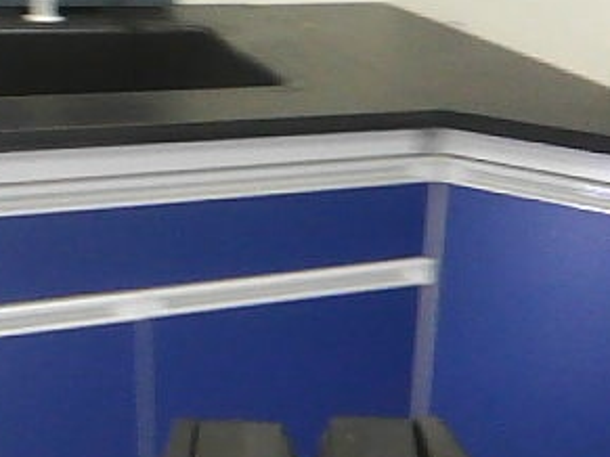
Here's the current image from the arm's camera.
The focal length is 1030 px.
Camera distance of point (183, 162), in m? Answer: 1.18
Camera distance of point (292, 147), in m? Answer: 1.22
Camera distance of point (468, 32), in m? Answer: 1.73
Camera distance of point (525, 317), in m? Answer: 1.29
